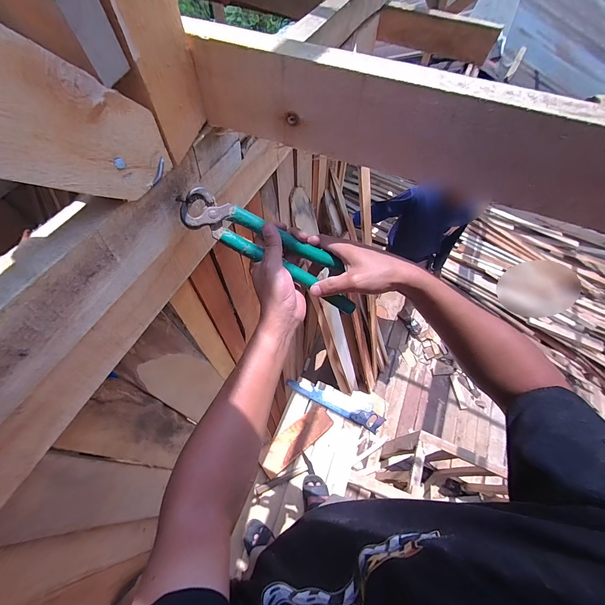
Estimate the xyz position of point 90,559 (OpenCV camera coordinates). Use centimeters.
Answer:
(-37.0, 44.9, 51.5)

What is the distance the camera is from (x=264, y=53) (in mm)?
277

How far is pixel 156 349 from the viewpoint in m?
0.492

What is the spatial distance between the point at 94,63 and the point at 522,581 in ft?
1.542

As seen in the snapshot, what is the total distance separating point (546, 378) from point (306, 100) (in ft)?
1.316

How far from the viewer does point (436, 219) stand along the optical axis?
1616 millimetres

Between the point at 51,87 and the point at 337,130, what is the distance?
0.773 feet

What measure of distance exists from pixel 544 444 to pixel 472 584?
5.79 inches

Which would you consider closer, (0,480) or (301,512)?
(0,480)

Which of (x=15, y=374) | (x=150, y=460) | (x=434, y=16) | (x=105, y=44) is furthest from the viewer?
(x=434, y=16)

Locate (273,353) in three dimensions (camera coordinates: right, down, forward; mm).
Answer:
(-34, 60, 348)

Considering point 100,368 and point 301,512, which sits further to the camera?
point 301,512

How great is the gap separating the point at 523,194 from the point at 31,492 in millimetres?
619

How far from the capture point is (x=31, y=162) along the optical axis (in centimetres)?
20.1

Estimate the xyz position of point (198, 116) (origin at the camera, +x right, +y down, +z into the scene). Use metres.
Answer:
(-0.120, -0.214, 0.340)

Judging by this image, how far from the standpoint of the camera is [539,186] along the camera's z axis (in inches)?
10.74

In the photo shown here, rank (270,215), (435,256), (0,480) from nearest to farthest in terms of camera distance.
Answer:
(0,480), (270,215), (435,256)

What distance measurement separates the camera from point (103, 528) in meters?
0.518

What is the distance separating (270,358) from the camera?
34.6 centimetres

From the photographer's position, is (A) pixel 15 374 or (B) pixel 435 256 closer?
(A) pixel 15 374

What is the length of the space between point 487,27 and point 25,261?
1.162 meters

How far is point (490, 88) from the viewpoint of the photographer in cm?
24.7

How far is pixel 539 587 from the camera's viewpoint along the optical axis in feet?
0.629
